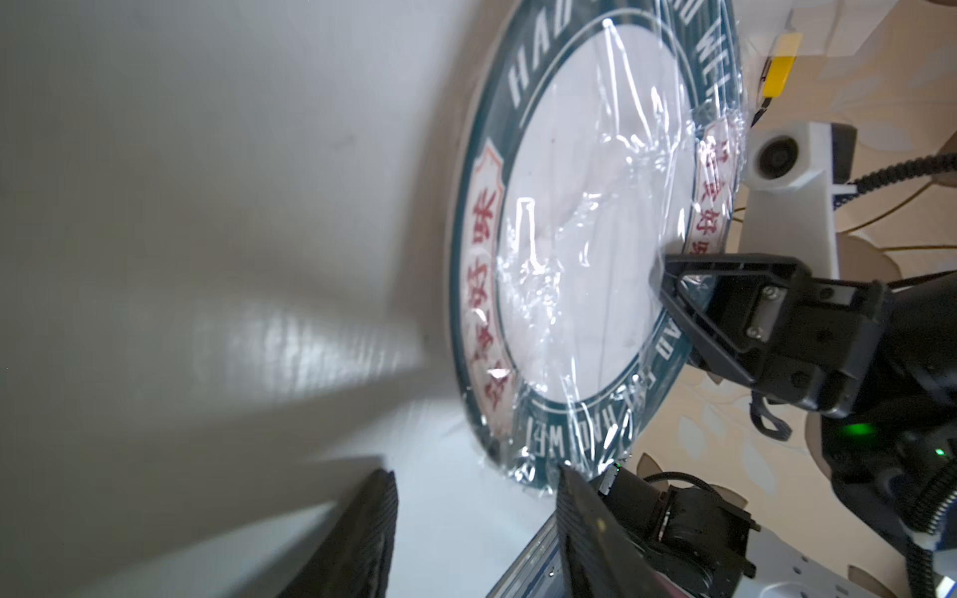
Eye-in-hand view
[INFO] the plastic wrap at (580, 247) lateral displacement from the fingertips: Right by 36 mm
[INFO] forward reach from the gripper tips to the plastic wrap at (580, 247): 50 mm
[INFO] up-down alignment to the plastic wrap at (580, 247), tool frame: Up by 50 mm
